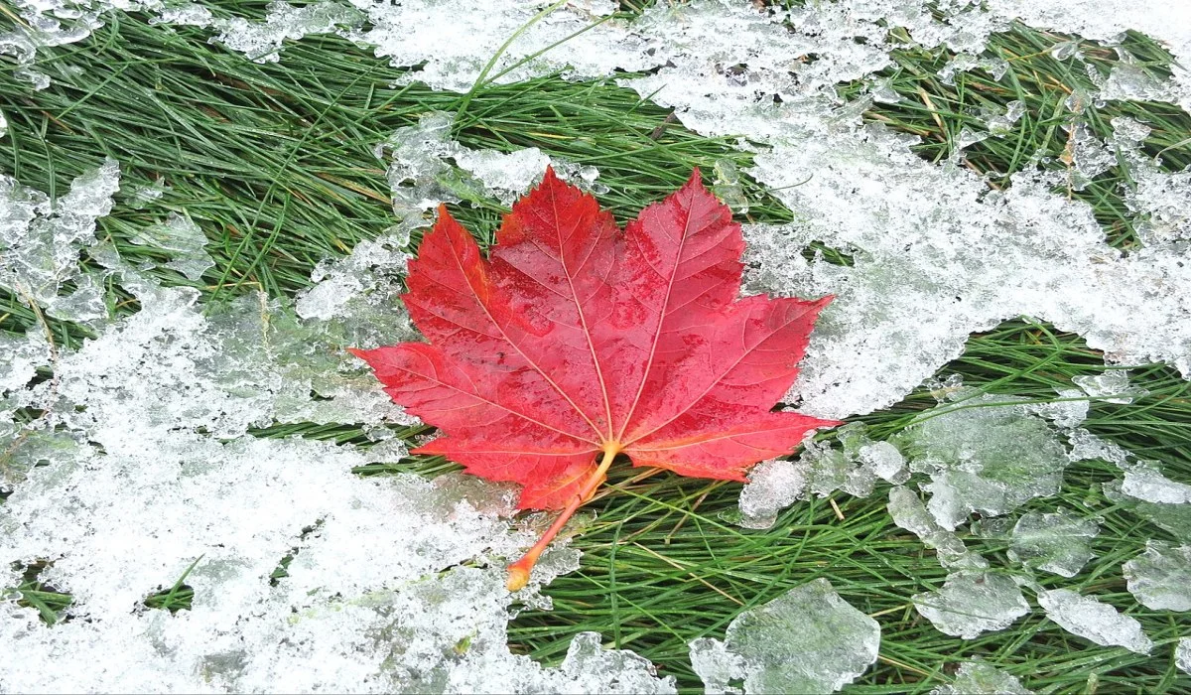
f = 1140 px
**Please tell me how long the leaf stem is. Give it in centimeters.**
Approx. 4.4 centimetres.

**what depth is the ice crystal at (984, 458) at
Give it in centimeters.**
Approx. 29.5 centimetres.

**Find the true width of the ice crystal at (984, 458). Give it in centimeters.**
Approx. 4.0 centimetres.

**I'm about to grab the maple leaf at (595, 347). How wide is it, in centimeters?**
Approx. 10.9 centimetres.

